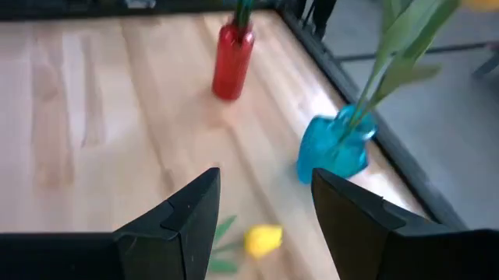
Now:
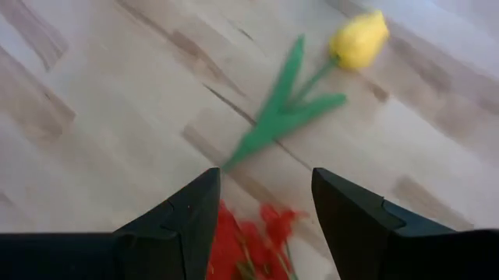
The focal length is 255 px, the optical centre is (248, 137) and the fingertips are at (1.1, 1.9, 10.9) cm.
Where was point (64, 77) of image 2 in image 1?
[87, 158]
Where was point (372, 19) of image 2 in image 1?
[273, 230]
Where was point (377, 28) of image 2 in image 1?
[274, 237]
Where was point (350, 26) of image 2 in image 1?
[258, 228]
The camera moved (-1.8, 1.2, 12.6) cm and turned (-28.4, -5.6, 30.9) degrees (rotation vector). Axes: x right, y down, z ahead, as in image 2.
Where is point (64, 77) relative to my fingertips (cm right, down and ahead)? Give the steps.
Match in image 1: (87, 158)
Lens distortion: small
Without the rotation = (87, 158) rotated by (28.4, 5.6, -30.9) degrees = (118, 108)
Disparity in x = 118 - 64 = 54 px
Pixels from centre = 118 - 248 = -130 px
Depth = (focal length * move right - pixels from centre * move ahead) / disparity = (255 * (-1.8) - (-130) * 12.6) / 54 = (-459 - (-1638)) / 54 = 1179 / 54 = 21.8 cm
Right of the camera ≈ -15.9 cm
Down from the camera ≈ -5.2 cm
Offset = (right, down, depth) - fingertips = (-15.9, -5.2, 21.8) - (1.1, 1.9, 10.9) = (-17.0, -7.1, 10.9) cm
Is that point where the fingertips would close? no
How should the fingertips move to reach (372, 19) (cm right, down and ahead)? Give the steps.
Match in image 1: (273, 230)
Lens distortion: small
Without the rotation = (273, 230) rotated by (28.4, 5.6, -30.9) degrees = (307, 74)
Disparity in x = 307 - 372 = -65 px
Pixels from centre = 307 - 248 = 59 px
Depth = (focal length * move right - pixels from centre * move ahead) / disparity = (255 * (-1.8) - 59 * 12.6) / (-65) = (-459 - 743.4) / (-65) = -1202.4 / (-65) = 18.5 cm
Right of the camera ≈ 9.1 cm
Down from the camera ≈ -8.7 cm
Offset = (right, down, depth) - fingertips = (9.1, -8.7, 18.5) - (1.1, 1.9, 10.9) = (8.0, -10.6, 7.6) cm
Is that point where the fingertips would close? no
